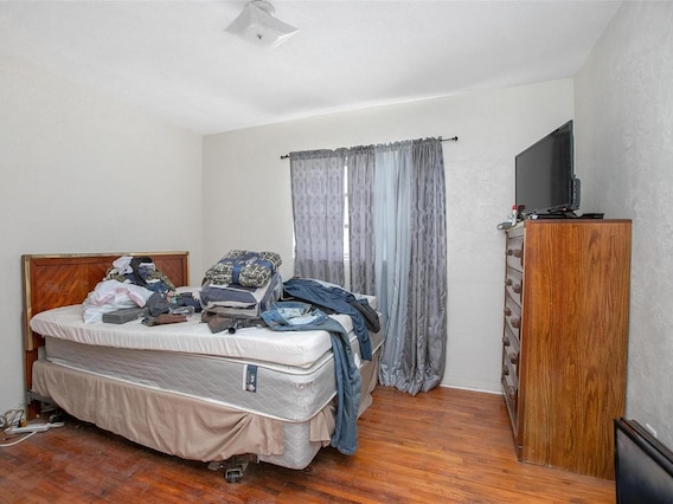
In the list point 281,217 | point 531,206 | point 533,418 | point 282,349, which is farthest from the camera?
point 281,217

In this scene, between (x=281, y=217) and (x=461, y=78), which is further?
(x=281, y=217)

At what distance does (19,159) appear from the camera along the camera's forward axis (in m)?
2.32

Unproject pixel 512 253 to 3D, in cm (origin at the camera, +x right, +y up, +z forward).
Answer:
(122, -1, 240)

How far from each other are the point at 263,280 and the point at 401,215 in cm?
152

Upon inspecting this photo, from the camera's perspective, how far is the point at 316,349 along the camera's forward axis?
1713 mm

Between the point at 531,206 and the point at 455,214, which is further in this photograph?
the point at 455,214

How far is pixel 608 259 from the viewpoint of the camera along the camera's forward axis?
1851mm

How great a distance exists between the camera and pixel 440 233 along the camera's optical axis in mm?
3086

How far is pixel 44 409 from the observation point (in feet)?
7.82

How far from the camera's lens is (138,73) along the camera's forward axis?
8.42 ft

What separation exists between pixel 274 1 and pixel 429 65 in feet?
4.14

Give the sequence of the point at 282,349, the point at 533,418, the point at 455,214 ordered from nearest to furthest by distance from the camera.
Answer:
the point at 282,349 → the point at 533,418 → the point at 455,214

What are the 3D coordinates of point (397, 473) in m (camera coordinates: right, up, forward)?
(0.33, -1.23, 1.88)

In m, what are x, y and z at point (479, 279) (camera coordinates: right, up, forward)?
(1.25, -0.25, 3.04)

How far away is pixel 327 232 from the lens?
346 cm

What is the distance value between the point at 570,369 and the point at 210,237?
372 centimetres

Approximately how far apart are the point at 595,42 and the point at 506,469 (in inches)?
108

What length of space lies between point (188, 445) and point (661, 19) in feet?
10.1

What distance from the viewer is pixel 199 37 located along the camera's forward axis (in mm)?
2112

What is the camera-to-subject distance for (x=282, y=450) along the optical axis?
65.5 inches

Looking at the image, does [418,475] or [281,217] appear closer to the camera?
[418,475]

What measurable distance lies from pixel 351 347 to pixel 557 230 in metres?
1.34
